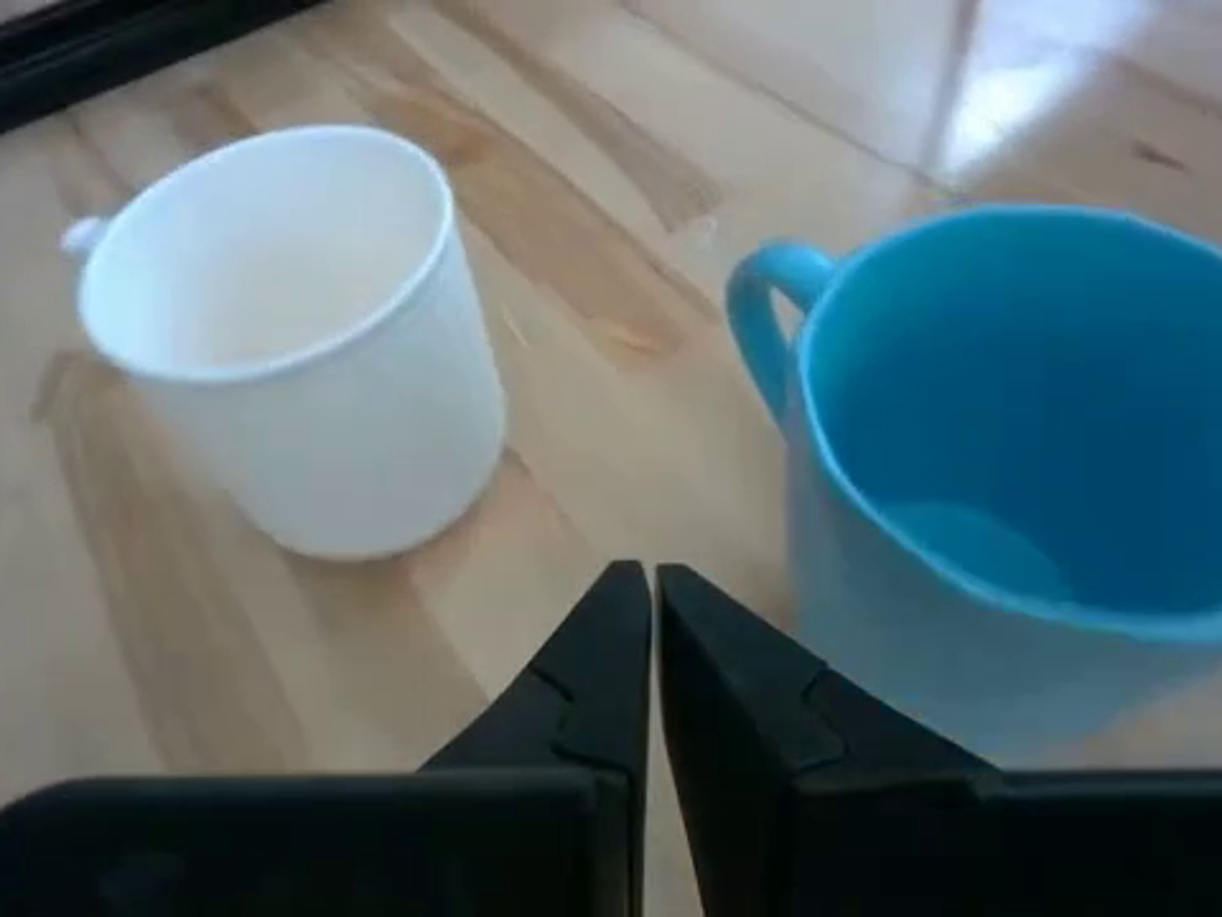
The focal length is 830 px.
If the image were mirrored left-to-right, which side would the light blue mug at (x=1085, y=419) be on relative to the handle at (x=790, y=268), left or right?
left

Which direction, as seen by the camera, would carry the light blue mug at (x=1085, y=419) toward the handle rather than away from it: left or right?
left

